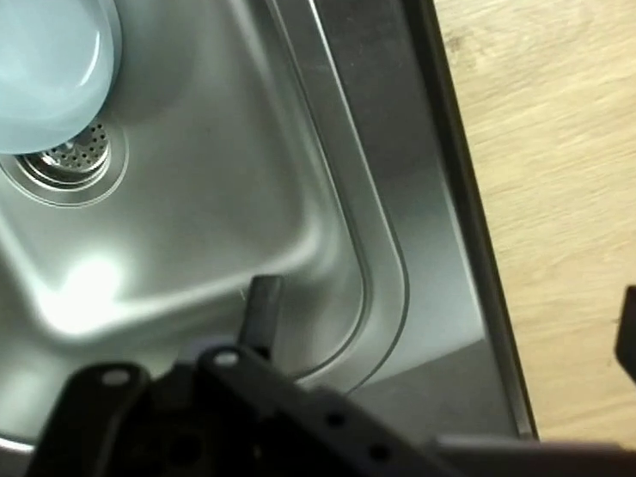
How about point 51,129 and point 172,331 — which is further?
point 172,331

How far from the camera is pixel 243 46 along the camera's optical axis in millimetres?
515

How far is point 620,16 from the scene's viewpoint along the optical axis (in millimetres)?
392

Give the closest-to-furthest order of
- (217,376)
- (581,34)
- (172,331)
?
(217,376)
(581,34)
(172,331)

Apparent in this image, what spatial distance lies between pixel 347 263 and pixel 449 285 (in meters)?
0.124

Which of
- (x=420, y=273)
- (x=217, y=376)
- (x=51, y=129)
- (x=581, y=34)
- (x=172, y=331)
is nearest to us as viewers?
(x=217, y=376)

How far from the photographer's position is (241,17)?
50.3 centimetres

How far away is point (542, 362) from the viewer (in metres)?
0.476

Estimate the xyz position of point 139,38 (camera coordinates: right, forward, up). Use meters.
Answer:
(-0.146, 0.519, 0.164)

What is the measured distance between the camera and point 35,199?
0.578 meters

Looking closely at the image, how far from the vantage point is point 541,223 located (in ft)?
1.437

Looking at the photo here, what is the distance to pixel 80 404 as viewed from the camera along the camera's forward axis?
102 millimetres

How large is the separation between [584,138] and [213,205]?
1.044 ft

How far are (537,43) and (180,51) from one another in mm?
283

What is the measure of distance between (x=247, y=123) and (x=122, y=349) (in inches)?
10.13

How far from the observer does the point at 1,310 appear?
586mm

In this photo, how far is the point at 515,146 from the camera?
419mm

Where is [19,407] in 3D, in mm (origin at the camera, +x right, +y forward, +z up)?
(-261, 551, -148)

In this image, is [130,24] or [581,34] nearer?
[581,34]

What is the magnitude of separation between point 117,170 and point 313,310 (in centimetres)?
21.7

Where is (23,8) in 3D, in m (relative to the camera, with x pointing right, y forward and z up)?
(-0.232, 0.501, 0.182)

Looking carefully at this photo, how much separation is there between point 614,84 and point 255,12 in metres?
0.269

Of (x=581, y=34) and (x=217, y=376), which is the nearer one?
(x=217, y=376)
